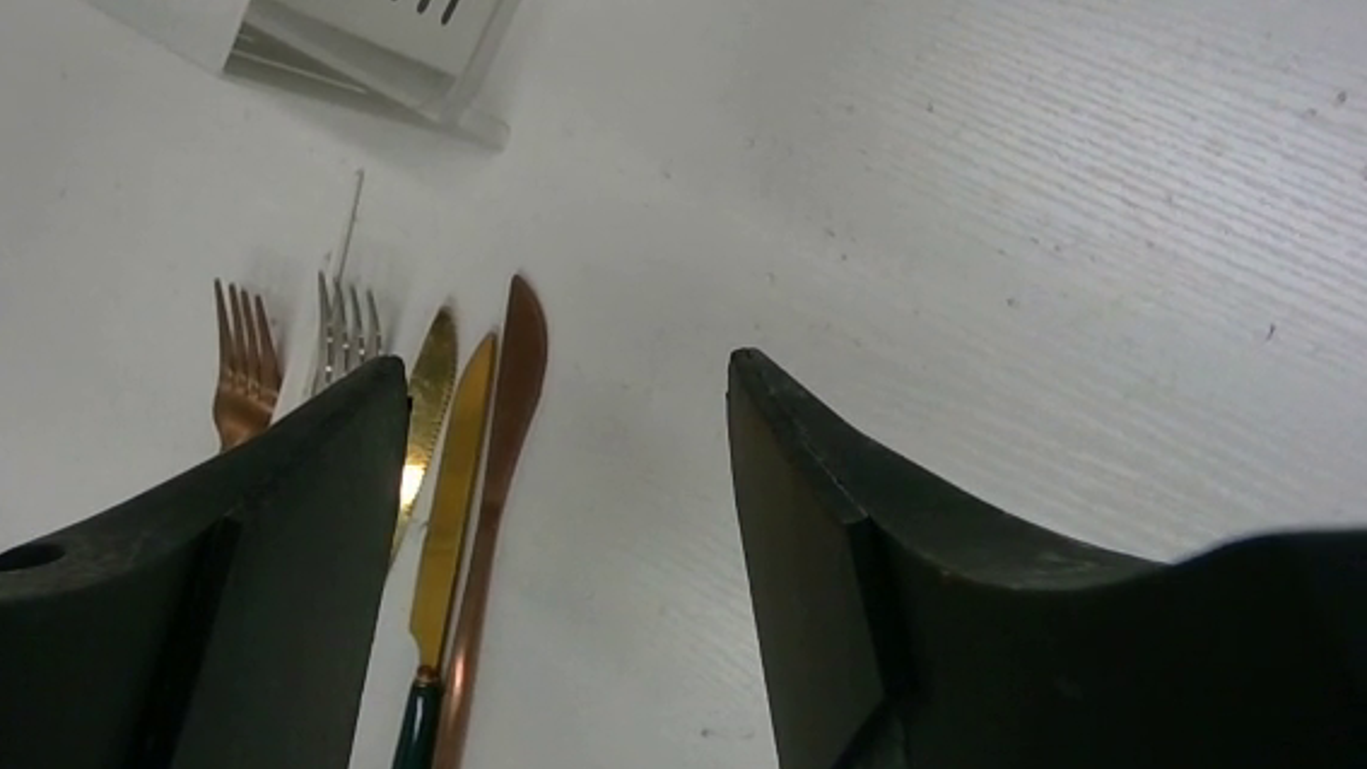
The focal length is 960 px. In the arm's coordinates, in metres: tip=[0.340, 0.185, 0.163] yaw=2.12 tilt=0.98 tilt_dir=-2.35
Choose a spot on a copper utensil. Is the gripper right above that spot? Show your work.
Copper utensil: pixel (524, 353)
Spot straight below the gripper: (742, 343)
Offset right in the picture ~ -0.069 m
Offset up in the picture ~ -0.004 m
Picture right, in the arm's axes = (cos(yaw), sin(yaw)) = (cos(2.12), sin(2.12)) = (-0.522, 0.853)
Picture up, in the arm's axes = (-sin(yaw), cos(yaw)) = (-0.853, -0.522)
Move = offset right * picture right + offset up * picture up = -0.069 * (-0.522, 0.853) + (-0.004) * (-0.853, -0.522) = (0.039, -0.057) m
Target = tip + move = (0.340, 0.185) + (0.039, -0.057) = (0.379, 0.128) m
Length of the move = sqrt(0.039**2 + (-0.057)**2) = 0.069 m
Lined up (within 0.02 m)? 0.069 >= 0.02, so no
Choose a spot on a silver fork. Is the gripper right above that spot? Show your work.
Silver fork: pixel (350, 338)
Spot straight below the gripper: (742, 343)
Offset right in the picture ~ -0.133 m
Offset up in the picture ~ 0.002 m
Picture right, in the arm's axes = (cos(yaw), sin(yaw)) = (cos(2.12), sin(2.12)) = (-0.522, 0.853)
Picture up, in the arm's axes = (-sin(yaw), cos(yaw)) = (-0.853, -0.522)
Move = offset right * picture right + offset up * picture up = -0.133 * (-0.522, 0.853) + 0.002 * (-0.853, -0.522) = (0.068, -0.114) m
Target = tip + move = (0.340, 0.185) + (0.068, -0.114) = (0.408, 0.071) m
Length of the move = sqrt(0.068**2 + (-0.114)**2) = 0.133 m
Lined up (within 0.02 m)? 0.133 >= 0.02, so no
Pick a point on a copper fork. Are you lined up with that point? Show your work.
Copper fork: pixel (249, 362)
Spot straight below the gripper: (742, 343)
Offset right in the picture ~ -0.174 m
Offset up in the picture ~ -0.007 m
Picture right, in the arm's axes = (cos(yaw), sin(yaw)) = (cos(2.12), sin(2.12)) = (-0.522, 0.853)
Picture up, in the arm's axes = (-sin(yaw), cos(yaw)) = (-0.853, -0.522)
Move = offset right * picture right + offset up * picture up = -0.174 * (-0.522, 0.853) + (-0.007) * (-0.853, -0.522) = (0.097, -0.145) m
Target = tip + move = (0.340, 0.185) + (0.097, -0.145) = (0.437, 0.040) m
Length of the move = sqrt(0.097**2 + (-0.145)**2) = 0.174 m
Lined up (within 0.02 m)? 0.174 >= 0.02, so no
